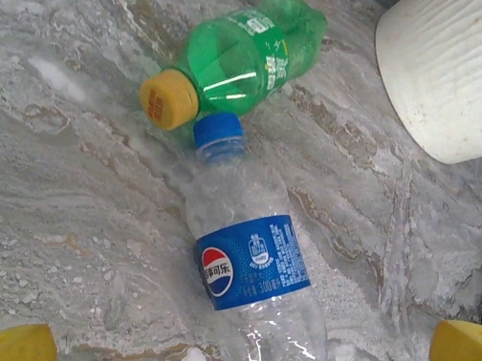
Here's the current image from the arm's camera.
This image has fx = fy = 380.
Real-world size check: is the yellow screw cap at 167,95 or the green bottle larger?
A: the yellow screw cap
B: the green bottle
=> B
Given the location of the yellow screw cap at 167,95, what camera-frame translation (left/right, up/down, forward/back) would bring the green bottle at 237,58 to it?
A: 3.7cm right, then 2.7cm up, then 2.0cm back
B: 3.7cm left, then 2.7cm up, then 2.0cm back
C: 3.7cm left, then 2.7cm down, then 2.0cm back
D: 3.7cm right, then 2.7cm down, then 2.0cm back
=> C
